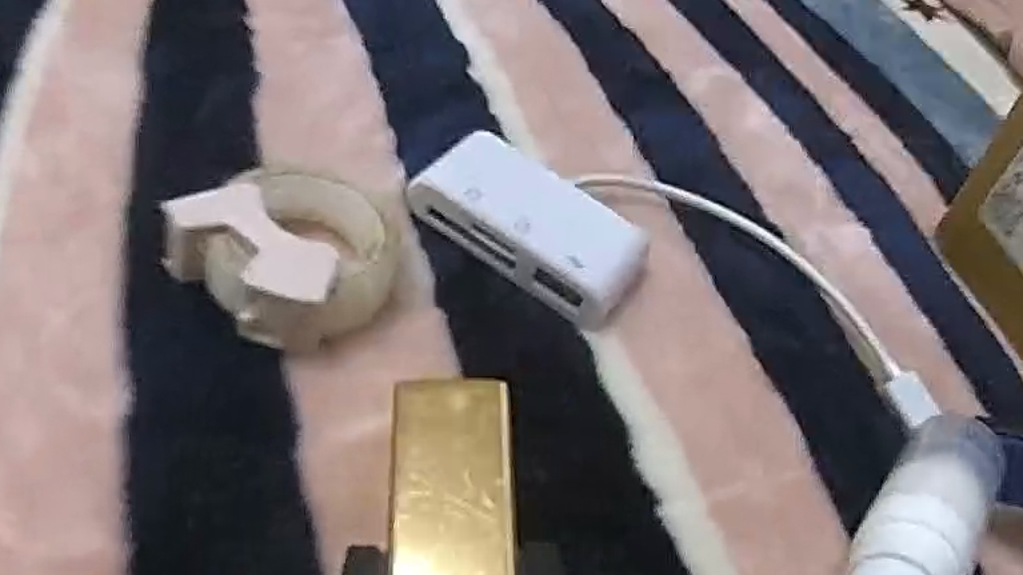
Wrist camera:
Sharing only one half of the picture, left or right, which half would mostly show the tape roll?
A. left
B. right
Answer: A
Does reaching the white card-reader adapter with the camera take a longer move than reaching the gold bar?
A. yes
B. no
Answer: A
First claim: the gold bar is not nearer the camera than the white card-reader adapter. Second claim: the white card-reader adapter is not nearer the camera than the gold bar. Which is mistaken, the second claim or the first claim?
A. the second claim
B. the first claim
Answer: B
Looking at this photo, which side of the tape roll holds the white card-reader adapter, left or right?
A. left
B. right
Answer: B
